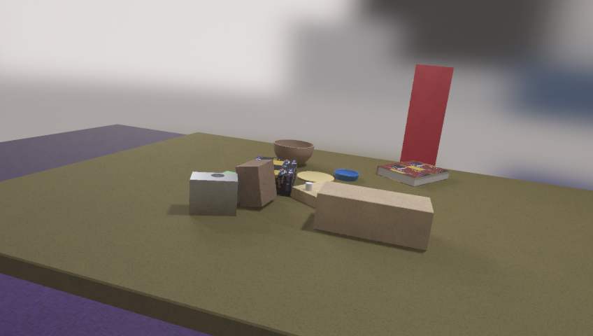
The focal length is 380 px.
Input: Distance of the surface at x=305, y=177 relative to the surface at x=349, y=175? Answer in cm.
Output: About 13.1 cm.
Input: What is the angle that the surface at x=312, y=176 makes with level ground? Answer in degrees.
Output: About 0 degrees.
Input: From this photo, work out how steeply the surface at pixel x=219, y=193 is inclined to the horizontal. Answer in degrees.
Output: About 90 degrees.
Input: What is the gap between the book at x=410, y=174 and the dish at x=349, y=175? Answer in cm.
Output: About 8.1 cm.
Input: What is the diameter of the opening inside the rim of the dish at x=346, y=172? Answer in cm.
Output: About 6.1 cm.
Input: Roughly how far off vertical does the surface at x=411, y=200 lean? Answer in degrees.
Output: About 90 degrees.
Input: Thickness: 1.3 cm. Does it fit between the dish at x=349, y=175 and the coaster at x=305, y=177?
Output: No.
